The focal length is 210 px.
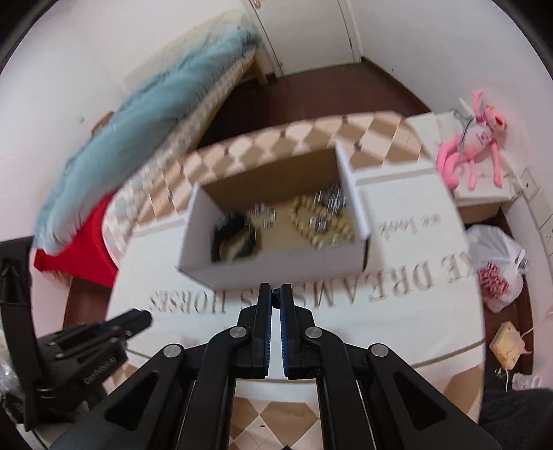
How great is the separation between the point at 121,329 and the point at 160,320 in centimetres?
13.6

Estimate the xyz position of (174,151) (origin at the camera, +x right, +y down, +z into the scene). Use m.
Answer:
(-0.311, -0.261, 0.573)

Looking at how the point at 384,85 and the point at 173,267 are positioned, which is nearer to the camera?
the point at 173,267

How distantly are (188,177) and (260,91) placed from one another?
5.956 ft

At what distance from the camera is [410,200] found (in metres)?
0.223

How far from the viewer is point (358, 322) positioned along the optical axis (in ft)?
0.595

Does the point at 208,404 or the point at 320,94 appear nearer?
the point at 208,404

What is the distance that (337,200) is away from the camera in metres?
0.248

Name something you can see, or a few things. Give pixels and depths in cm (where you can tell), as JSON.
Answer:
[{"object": "plastic bag", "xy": [498, 266]}, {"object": "pink plush toy", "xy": [477, 145]}, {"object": "open white cardboard box", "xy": [194, 239], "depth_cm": 22.9}, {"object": "black bangle", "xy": [228, 235]}, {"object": "gold bead bracelet", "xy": [330, 218]}]

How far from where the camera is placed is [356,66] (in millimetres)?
1507

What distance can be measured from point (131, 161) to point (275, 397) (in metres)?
0.622

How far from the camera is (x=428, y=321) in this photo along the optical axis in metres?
0.154

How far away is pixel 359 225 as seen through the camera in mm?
163

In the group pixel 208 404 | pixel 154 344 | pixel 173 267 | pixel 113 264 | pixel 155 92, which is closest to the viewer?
pixel 208 404

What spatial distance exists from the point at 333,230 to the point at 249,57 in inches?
68.67

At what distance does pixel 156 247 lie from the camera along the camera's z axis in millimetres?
336

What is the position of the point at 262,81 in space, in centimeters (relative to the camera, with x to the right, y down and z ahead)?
(-12.4, -159.7, 178.9)

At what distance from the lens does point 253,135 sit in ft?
1.339
